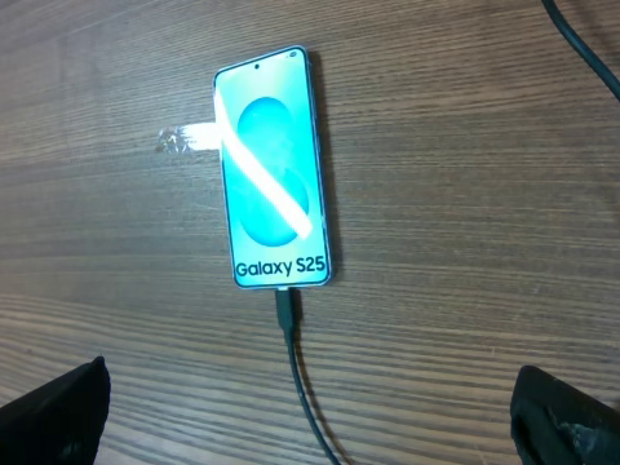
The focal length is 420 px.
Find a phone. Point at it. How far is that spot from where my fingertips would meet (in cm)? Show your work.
Where the fingertips would meet: at (310, 385), depth: about 9.5 cm
Phone: at (265, 101), depth: about 26.5 cm
Forward = object depth - fingertip depth = 26.5 - 9.5 = 17.0 cm
Right of the fingertips: about -2.9 cm
Down from the fingertips: about -11.7 cm
Distance = sqrt(forward^2 + right^2 + down^2) = sqrt(17.0^2 + (-2.9)^2 + (-11.7)^2) = 20.8 cm
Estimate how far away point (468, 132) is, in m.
0.23
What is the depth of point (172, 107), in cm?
30.4
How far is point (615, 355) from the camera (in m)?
0.20
